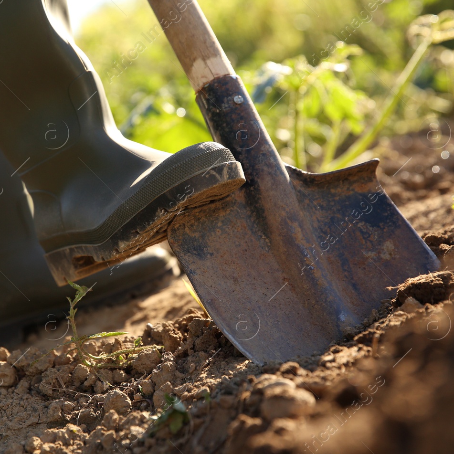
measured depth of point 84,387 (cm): 70
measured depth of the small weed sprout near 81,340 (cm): 71
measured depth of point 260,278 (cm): 71
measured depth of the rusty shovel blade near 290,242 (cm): 71
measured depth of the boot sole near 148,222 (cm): 68
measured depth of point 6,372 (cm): 75
